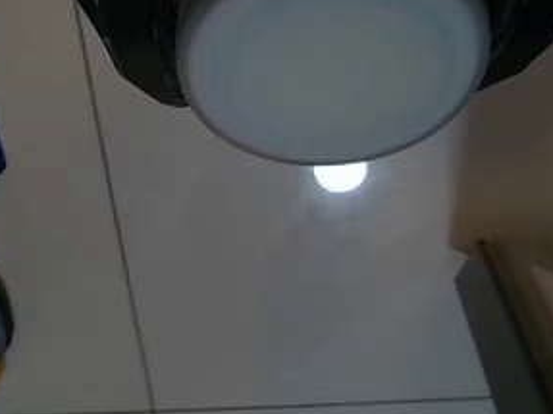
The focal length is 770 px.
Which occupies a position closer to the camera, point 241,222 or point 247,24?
point 247,24

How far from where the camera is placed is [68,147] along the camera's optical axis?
781 mm

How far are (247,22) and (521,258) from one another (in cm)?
70.3

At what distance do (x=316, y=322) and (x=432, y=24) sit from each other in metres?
0.79

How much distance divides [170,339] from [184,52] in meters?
0.81

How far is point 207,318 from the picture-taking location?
85.5cm

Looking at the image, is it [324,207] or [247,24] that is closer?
[247,24]

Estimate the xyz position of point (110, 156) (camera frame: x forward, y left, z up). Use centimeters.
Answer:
(78.4, 17.2, 5.3)

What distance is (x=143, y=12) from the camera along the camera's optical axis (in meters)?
0.08

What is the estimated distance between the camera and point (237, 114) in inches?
3.31

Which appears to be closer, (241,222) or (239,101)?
(239,101)

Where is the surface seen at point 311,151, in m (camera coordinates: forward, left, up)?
(0.093, -0.004, 0.007)

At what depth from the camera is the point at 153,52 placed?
85 millimetres

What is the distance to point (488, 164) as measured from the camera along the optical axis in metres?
0.78

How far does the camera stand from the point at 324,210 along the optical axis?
79.8 centimetres

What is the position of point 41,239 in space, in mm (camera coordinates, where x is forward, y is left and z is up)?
(825, 257, -35)

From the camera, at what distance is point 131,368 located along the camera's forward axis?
2.905 ft

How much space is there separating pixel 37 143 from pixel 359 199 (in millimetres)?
339

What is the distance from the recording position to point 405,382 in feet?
2.87

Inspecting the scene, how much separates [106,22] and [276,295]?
0.77 m

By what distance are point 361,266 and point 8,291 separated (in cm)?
39.6
